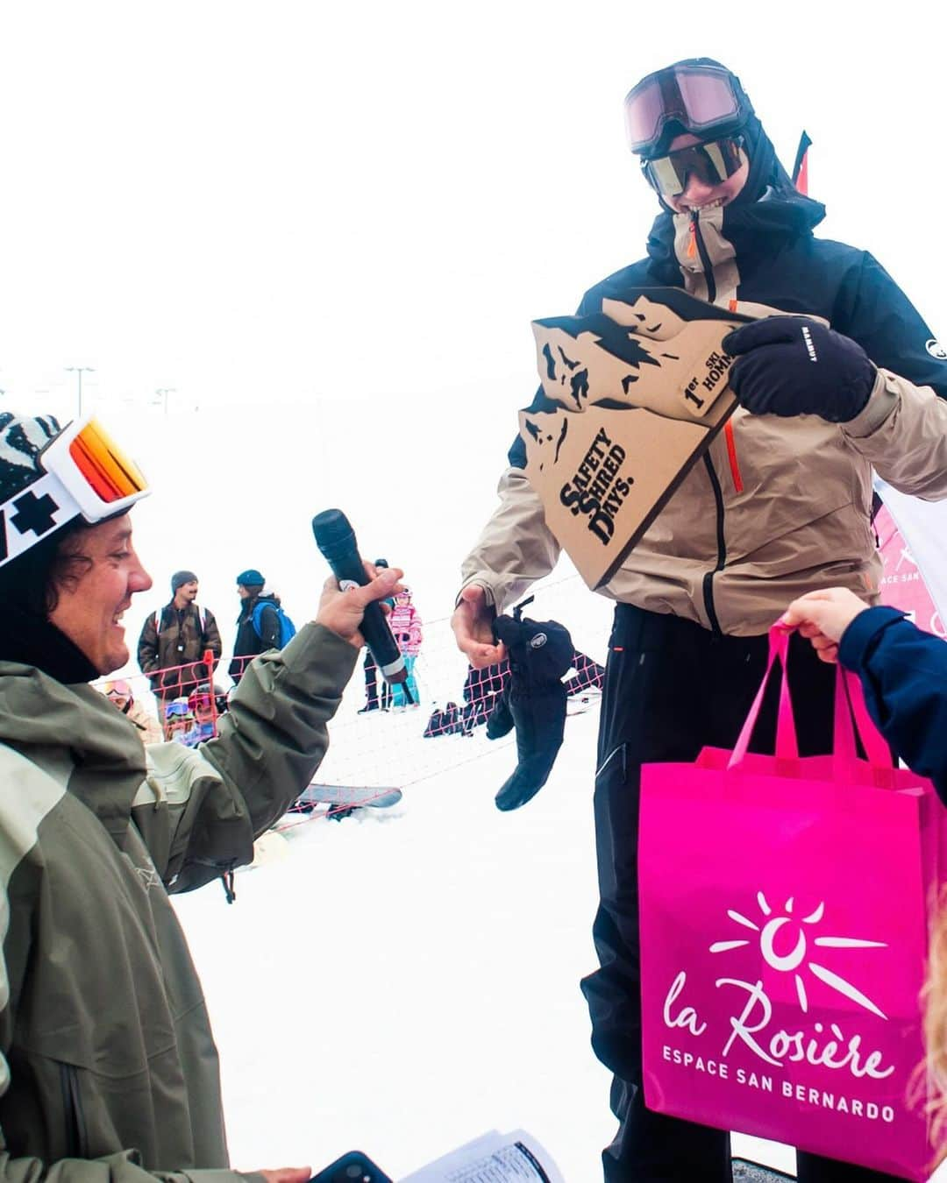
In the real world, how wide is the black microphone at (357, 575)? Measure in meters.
0.04 meters
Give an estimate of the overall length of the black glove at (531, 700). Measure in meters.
0.31 meters
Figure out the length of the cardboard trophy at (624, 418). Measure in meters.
0.39 meters
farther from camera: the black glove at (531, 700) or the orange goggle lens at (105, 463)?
the black glove
